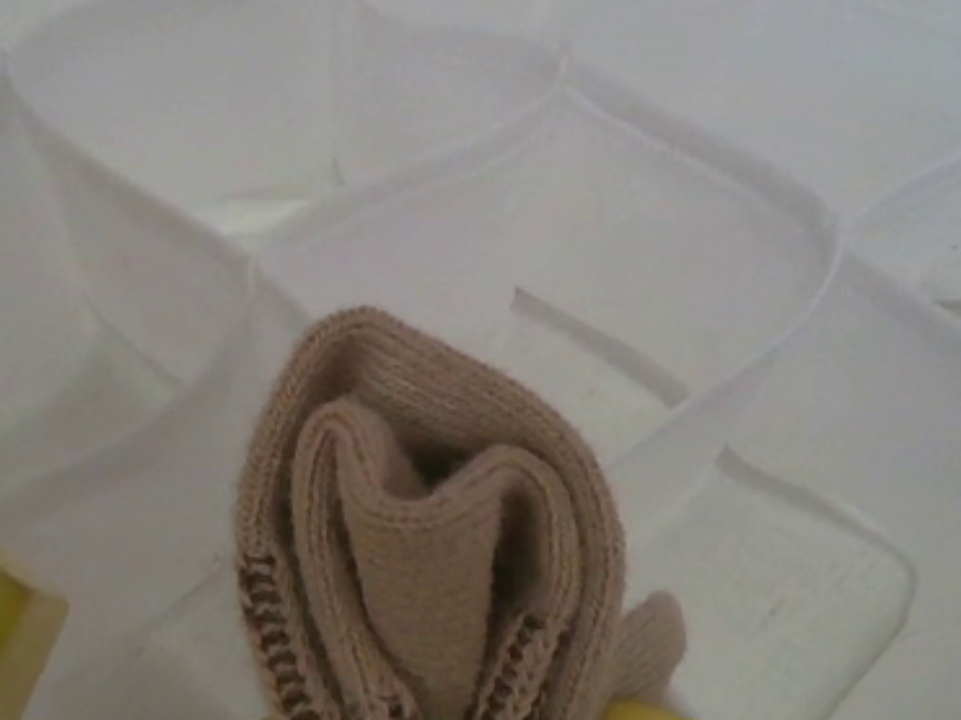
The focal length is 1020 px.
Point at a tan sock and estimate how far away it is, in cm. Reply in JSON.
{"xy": [431, 545], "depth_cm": 6.9}
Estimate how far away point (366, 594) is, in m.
0.072
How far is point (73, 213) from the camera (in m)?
0.197
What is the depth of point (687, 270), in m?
0.209
